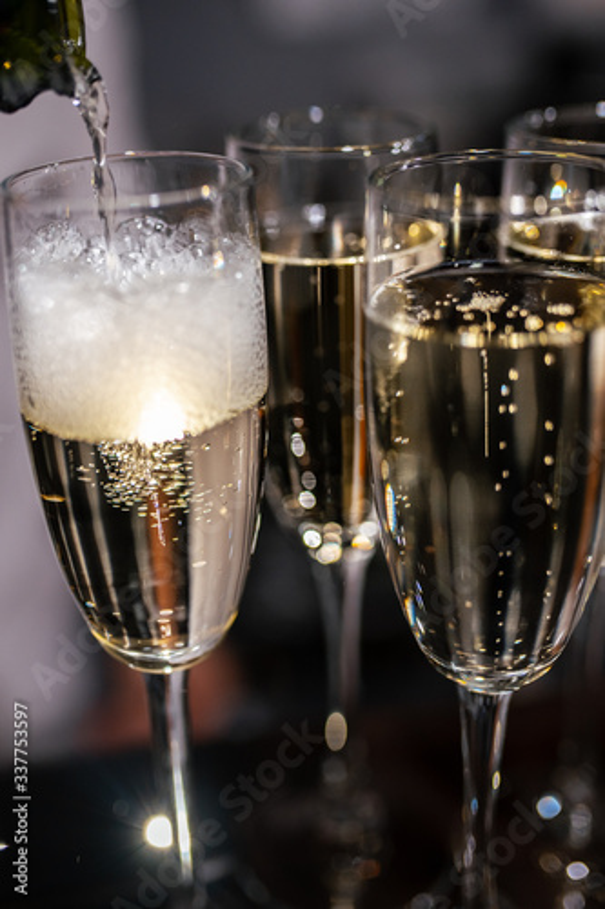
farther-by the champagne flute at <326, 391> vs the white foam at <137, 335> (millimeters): 75
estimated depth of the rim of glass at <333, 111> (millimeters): 519
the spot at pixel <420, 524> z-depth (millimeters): 391
